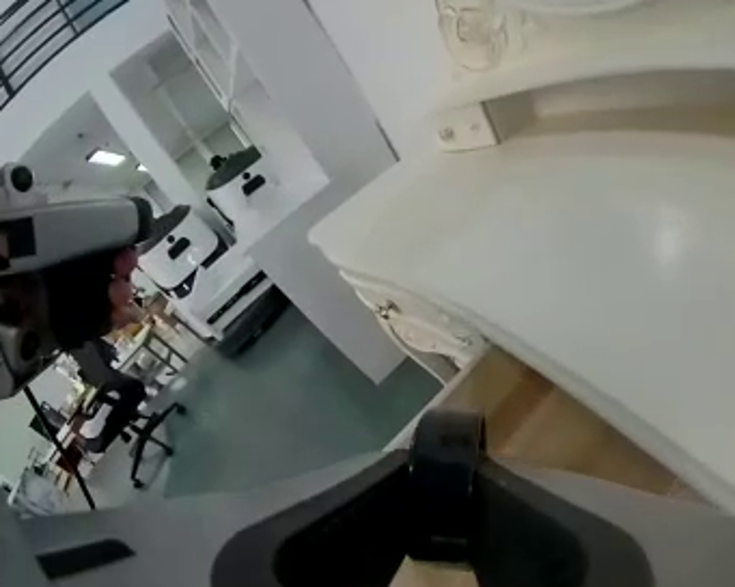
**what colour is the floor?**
the floor is a greyish green.

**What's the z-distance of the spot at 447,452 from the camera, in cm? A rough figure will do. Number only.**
9

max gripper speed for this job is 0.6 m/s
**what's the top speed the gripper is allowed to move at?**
0.6 m/s

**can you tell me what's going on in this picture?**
a tilted wrist-camera view shows a dark gripper by an ornate cream dresser or desk with what looks like an open drawer, with white machines, a chair and cluttered tables in the room behind.

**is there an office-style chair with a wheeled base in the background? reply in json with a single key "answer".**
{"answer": "yes"}

